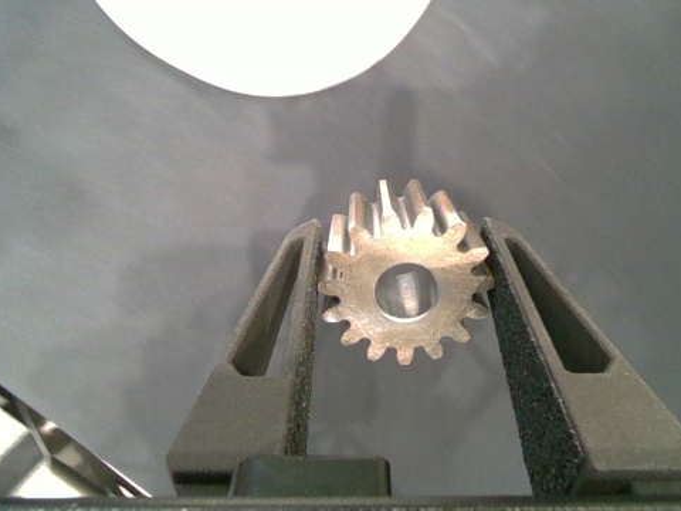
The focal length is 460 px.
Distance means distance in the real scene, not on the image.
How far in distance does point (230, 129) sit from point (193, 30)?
1.56 inches

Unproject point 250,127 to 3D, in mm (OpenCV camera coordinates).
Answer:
(-38, -55, 197)

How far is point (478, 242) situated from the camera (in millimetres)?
103

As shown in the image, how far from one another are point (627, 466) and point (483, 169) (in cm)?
15.2

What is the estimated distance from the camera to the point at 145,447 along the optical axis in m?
0.254

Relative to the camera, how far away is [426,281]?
0.113 m

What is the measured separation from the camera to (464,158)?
196 millimetres

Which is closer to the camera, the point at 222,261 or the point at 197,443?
the point at 197,443

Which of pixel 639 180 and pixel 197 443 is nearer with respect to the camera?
pixel 197 443

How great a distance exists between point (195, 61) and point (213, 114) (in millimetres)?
22

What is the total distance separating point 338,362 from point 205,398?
0.532 ft

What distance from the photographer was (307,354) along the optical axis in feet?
0.284

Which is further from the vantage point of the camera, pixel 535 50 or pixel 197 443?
pixel 535 50

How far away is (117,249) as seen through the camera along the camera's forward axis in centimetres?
21.9

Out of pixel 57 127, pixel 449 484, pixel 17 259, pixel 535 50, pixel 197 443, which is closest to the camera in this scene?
pixel 197 443

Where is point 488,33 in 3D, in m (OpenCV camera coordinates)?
(0.059, -0.088, 0.180)

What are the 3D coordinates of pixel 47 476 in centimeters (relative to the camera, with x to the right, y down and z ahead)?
(-17.8, 13.4, 28.4)

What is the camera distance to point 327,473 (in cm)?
5.8

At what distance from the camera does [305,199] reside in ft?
0.675

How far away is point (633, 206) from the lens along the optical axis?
19.7 centimetres

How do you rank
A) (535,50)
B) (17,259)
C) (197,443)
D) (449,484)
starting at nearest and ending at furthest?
(197,443) < (535,50) < (17,259) < (449,484)

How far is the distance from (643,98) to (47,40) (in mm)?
245

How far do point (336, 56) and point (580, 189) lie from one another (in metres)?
0.118
